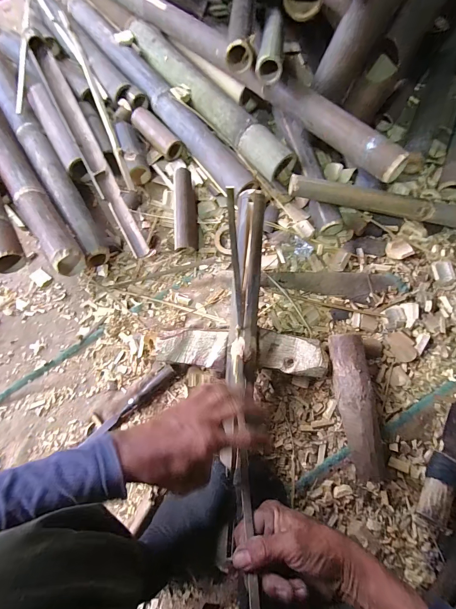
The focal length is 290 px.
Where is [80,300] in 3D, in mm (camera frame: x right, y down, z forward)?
(-329, -8, 639)

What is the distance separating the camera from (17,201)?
1.921 feet

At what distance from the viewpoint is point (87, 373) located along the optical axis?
1.952 ft

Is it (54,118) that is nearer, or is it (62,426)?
(62,426)

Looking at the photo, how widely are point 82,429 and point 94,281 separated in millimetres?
311

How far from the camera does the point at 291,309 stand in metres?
0.61

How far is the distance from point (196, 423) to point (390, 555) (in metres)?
0.46

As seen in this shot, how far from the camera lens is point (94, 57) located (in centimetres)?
73.7

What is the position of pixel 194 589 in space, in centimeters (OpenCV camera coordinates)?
(-5.7, 47.6, 48.0)

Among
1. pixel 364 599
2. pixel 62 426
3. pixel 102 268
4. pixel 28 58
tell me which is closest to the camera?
pixel 364 599

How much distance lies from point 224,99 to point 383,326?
63.2cm

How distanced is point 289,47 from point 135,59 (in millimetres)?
427

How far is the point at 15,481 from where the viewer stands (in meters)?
0.28

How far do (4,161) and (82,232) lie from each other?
241 mm

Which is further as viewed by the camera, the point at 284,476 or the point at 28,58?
the point at 28,58

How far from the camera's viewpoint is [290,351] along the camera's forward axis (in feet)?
1.81

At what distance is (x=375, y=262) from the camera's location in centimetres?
64.8

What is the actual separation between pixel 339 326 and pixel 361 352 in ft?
0.29

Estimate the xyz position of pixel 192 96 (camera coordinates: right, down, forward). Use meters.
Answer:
(-0.089, -0.514, 0.711)

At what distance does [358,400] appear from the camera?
1.655 ft

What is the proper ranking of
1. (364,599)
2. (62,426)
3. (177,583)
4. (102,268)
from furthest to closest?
(102,268) > (62,426) > (177,583) > (364,599)

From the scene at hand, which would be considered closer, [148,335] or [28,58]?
[148,335]

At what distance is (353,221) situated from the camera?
65.5 cm
